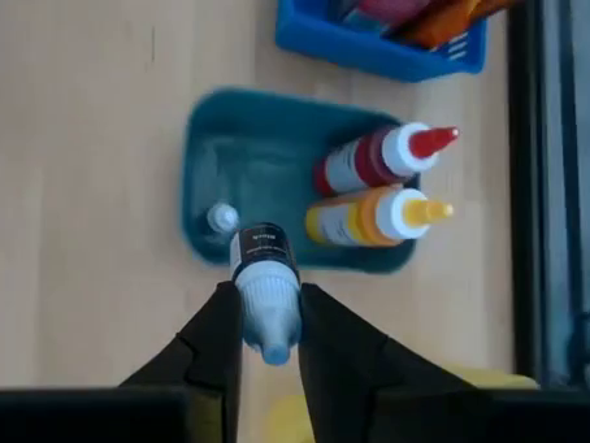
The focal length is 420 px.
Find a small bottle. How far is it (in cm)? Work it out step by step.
Location: (380, 160)
Opposite edges: (381, 129), (391, 183)
Size in pixels = √((391 − 381)² + (183 − 129)²) = 55 px
Physical size ≈ 3.3 cm
Distance from the camera = focal length × physical size / size in pixels = 420 × 3.3 / 55 = 25.2 cm
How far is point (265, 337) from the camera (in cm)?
9.4
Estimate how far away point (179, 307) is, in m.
0.287
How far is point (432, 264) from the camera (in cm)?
34.5
